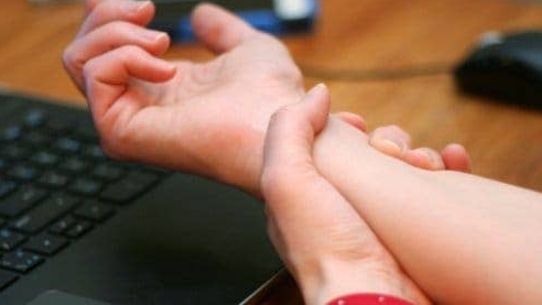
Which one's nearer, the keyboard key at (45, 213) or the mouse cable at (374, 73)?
keyboard key
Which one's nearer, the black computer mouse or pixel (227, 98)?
pixel (227, 98)
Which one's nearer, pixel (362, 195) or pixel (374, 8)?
pixel (362, 195)
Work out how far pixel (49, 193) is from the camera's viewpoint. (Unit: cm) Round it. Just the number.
83
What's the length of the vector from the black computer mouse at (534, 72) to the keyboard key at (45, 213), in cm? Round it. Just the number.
32
